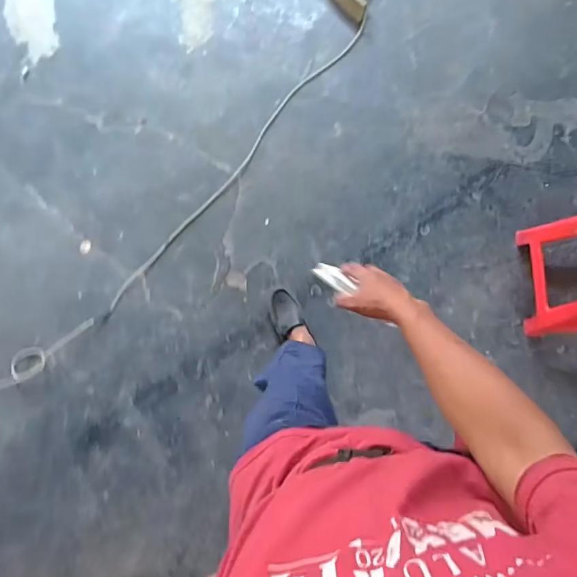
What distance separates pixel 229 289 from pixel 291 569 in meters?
1.17

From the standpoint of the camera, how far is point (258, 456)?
601mm

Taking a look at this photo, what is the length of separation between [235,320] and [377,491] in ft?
3.60

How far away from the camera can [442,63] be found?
4.909 ft

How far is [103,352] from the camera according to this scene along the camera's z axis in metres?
1.47

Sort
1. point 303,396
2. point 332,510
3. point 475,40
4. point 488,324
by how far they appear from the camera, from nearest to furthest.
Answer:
point 332,510 → point 303,396 → point 488,324 → point 475,40

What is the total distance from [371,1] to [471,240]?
37.05 inches

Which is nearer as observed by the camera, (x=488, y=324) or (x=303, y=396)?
(x=303, y=396)

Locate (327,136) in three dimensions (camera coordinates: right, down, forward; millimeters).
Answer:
(134, -511, 1471)

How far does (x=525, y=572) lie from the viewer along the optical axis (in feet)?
0.78

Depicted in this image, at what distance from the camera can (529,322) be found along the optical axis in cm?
133.9

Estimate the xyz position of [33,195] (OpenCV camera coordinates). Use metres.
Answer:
(-0.866, -0.322, 1.563)

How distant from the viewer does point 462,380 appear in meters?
0.48

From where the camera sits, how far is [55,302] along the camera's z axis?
1.50 meters

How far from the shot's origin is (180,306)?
4.797 ft

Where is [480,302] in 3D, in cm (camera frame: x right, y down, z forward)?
(60.0, 3.8, 137.3)

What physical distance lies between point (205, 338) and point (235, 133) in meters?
0.69

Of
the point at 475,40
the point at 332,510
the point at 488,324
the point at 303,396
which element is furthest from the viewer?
the point at 475,40

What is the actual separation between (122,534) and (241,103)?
1400mm

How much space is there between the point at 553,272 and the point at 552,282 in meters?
0.03

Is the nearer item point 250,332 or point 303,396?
point 303,396

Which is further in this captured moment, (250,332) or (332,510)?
(250,332)

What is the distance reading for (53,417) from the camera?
1448 mm
